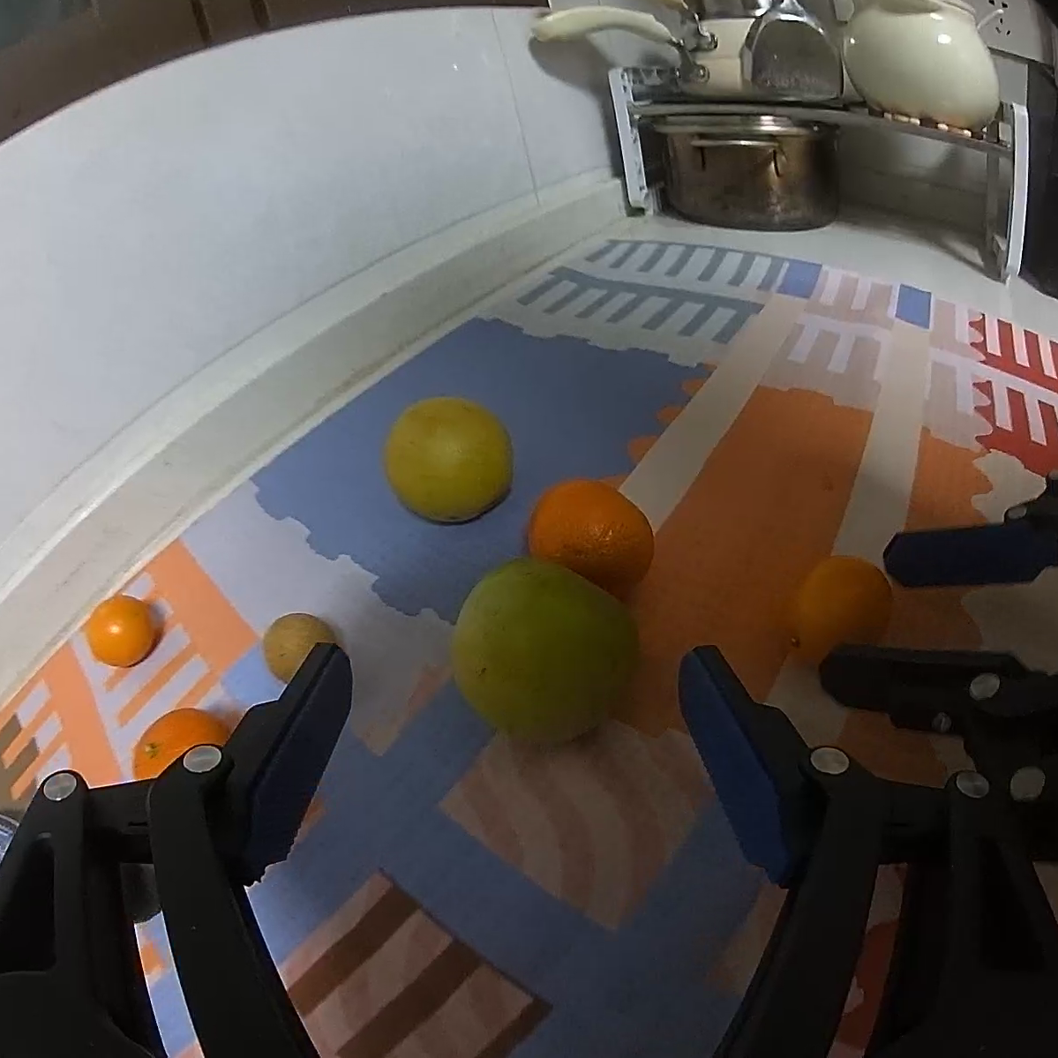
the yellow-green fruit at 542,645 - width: 4.5 cm
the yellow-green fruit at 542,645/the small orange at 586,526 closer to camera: the yellow-green fruit
